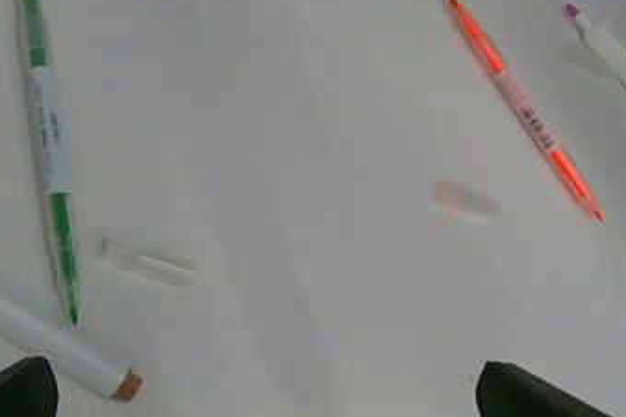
Which image half, right or left, should the arm drop a lid in so it shares a side with the white pen @ (76, 358)? Left.
If the camera had to face away from the orange-red pen @ (488, 52), which way would it rotate, left or right? Left.
In a horizontally mirrored copy of this shot, the white pen @ (76, 358) sits on which side of the orange-red pen @ (488, 52), left or right? Right.
Leaving out the nearer of the white pen @ (76, 358) and the orange-red pen @ (488, 52) to the camera, is the orange-red pen @ (488, 52) the one left? Yes.
Does the white pen @ (76, 358) miss out on being the less distant of it and the orange-red pen @ (488, 52) from the lens? No.
